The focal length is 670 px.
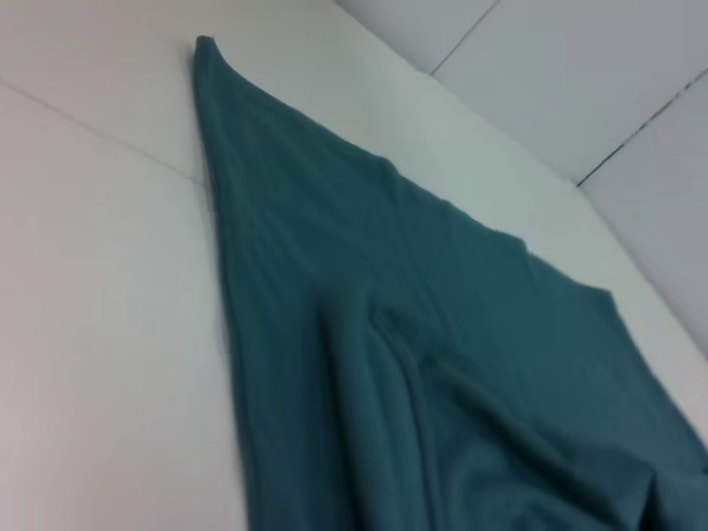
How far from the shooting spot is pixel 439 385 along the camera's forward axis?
1.247 feet

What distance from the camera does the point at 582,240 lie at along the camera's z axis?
0.92 m

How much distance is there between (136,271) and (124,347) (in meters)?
0.04

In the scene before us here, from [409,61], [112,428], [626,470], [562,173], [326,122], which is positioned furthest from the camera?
[562,173]

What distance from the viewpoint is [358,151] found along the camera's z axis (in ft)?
1.82

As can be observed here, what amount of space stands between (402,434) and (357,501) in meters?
0.06

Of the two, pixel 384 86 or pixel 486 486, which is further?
pixel 384 86

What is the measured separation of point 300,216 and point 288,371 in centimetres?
14.2

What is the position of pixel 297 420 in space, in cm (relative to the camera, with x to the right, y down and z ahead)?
(-2.0, 6.1, 27.2)

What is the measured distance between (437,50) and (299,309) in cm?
73.3

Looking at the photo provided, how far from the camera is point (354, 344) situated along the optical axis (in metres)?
0.35

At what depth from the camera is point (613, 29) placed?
3.288 feet

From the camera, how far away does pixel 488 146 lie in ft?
3.07

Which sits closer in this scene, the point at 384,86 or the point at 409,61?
the point at 384,86

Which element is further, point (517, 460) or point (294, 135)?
point (294, 135)

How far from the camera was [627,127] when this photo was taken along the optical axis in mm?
1132

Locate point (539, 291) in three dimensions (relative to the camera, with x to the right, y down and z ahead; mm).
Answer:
(178, 20, 628)

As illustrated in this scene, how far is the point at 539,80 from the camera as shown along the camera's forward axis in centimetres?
103.6

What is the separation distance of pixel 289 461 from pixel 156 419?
54mm

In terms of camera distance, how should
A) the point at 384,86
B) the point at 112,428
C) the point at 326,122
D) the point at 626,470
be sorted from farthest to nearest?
the point at 384,86 → the point at 326,122 → the point at 626,470 → the point at 112,428

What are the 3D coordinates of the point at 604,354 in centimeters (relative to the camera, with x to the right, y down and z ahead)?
(23.7, 7.8, 62.6)

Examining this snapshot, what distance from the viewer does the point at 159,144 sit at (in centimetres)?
35.8

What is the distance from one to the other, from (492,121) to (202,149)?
2.504 feet
